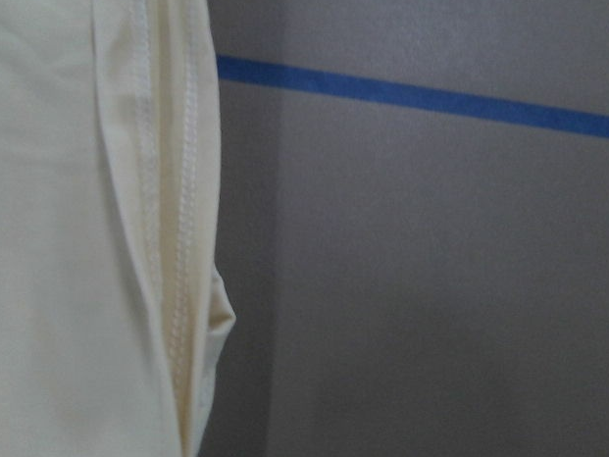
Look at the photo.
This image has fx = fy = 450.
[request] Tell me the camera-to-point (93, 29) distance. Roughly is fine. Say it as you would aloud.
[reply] Eighteen centimetres
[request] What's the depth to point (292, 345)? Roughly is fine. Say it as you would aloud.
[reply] Eighteen centimetres
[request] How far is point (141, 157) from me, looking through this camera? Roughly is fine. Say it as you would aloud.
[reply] Seventeen centimetres
